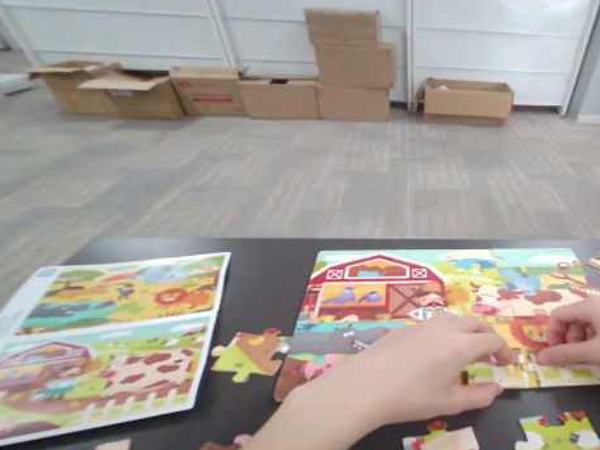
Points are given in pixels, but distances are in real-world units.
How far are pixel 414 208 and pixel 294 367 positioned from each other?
1.407 meters

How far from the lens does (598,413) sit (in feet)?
0.770

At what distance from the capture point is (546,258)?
0.405 meters

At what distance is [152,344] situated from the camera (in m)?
0.403

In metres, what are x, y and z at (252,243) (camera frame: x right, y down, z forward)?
(-0.153, 0.093, 1.583)

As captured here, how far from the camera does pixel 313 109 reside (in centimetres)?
269.3

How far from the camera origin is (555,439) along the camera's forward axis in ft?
0.743

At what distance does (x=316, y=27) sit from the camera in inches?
94.06

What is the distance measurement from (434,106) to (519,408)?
8.758ft

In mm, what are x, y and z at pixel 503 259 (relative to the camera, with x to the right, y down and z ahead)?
(228, 50, 418)

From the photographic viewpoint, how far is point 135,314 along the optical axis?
1.481ft

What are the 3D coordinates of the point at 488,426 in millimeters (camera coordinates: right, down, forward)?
(129, 196, 252)

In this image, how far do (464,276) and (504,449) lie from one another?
0.219 m

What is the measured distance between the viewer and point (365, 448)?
0.269m

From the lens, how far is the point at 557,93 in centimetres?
246.8
